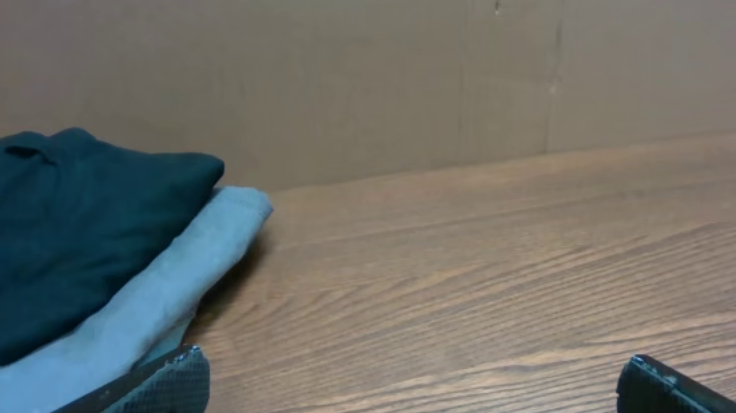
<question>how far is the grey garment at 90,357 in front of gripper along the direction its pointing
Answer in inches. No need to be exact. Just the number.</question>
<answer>5</answer>
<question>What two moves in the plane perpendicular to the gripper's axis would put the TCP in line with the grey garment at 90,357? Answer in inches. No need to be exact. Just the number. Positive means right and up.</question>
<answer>(-8, -5)</answer>
